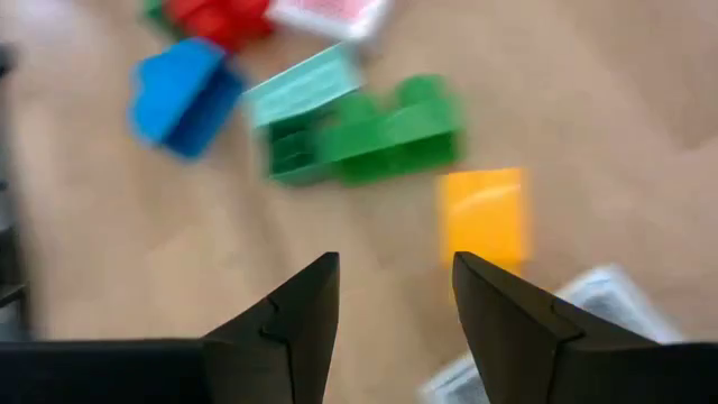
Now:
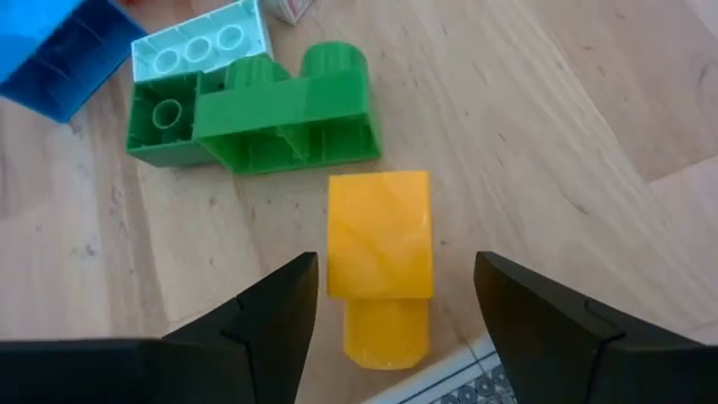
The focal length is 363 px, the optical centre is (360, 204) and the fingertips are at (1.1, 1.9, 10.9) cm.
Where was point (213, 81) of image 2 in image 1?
[318, 116]
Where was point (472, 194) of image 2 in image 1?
[544, 179]
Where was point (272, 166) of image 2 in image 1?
[372, 177]
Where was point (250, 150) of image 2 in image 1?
[356, 167]
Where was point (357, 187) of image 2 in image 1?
[460, 185]
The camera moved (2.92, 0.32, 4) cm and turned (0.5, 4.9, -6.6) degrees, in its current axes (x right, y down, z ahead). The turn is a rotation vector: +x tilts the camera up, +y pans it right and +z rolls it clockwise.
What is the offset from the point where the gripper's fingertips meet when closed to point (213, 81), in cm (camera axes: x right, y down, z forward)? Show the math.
In image 1: (318, 116)
Lens distortion: small
Corrected for the turn = (318, 116) rotated by (-0.5, -4.9, 6.6) degrees = (297, 112)
Parallax in x = 297 - 213 = 84 px
Pixels from centre = 297 - 360 = -63 px
Depth = (focal length · move right - pixels from centre · move ahead) / parallax = (363 · 2.92 - (-63) · 4) / 84 = (1059.96 - (-252)) / 84 = 1311.96 / 84 = 15.6 cm
Right of the camera = (x - centre x) · depth / focal length = (213 - 360) · 15.6 / 363 = -6.3 cm
Down from the camera = (y - centre y) · depth / focal length = (81 - 204) · 15.6 / 363 = -5.3 cm
From the fingertips = (right, down, depth) - fingertips = (-6.3, -5.3, 15.6) - (1.1, 1.9, 10.9) = (-7.4, -7.2, 4.7) cm
If I closed now, would that point be between the fingertips? no
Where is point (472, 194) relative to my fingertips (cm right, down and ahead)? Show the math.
In image 1: (544, 179)
Lens distortion: small
Corrected for the turn = (544, 179) rotated by (-0.5, -4.9, 6.6) degrees = (508, 202)
Parallax in x = 508 - 472 = 36 px
Pixels from centre = 508 - 360 = 148 px
Depth = (focal length · move right - pixels from centre · move ahead) / parallax = (363 · 2.92 - 148 · 4) / 36 = (1059.96 - 592) / 36 = 467.96 / 36 = 13.0 cm
Right of the camera = (x - centre x) · depth / focal length = (472 - 360) · 13.0 / 363 = 4.0 cm
Down from the camera = (y - centre y) · depth / focal length = (194 - 204) · 13.0 / 363 = -0.4 cm
From the fingertips = (right, down, depth) - fingertips = (4.0, -0.4, 13.0) - (1.1, 1.9, 10.9) = (2.9, -2.3, 2.1) cm
If I closed now, would that point be between the fingertips? no
